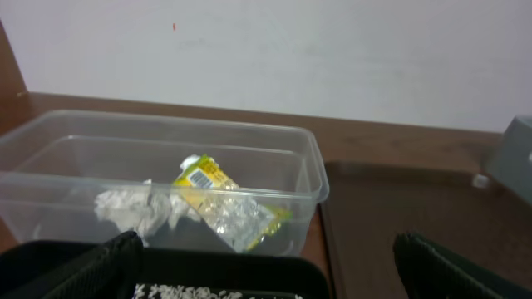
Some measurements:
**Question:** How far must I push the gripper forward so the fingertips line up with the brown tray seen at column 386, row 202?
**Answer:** Approx. 0.24 m.

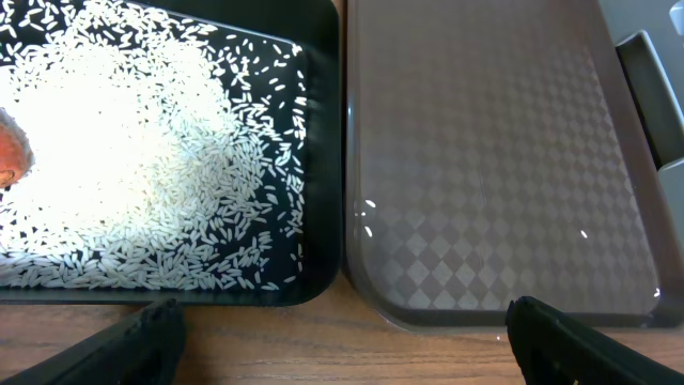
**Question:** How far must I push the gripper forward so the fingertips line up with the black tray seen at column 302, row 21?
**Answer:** Approx. 0.19 m.

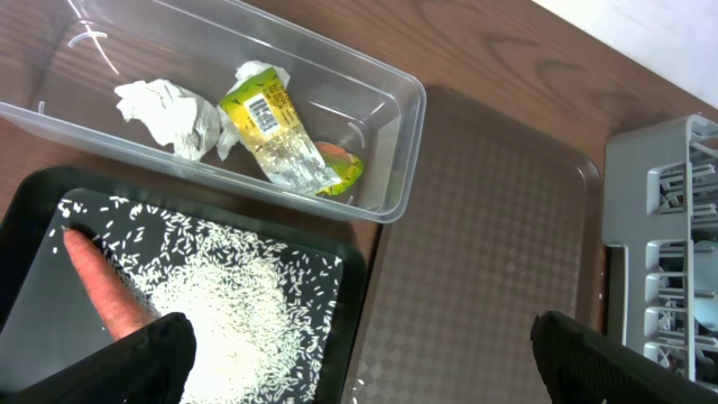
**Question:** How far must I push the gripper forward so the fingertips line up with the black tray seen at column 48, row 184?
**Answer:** Approx. 0.20 m.

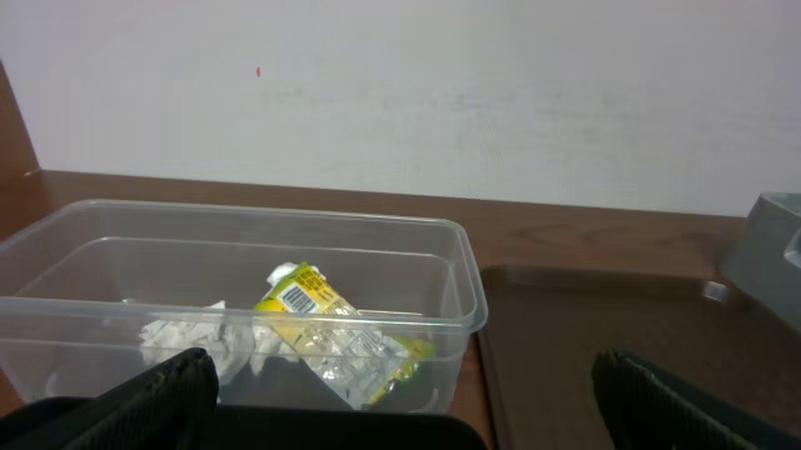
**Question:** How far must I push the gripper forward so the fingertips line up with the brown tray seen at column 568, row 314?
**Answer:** Approx. 0.25 m.

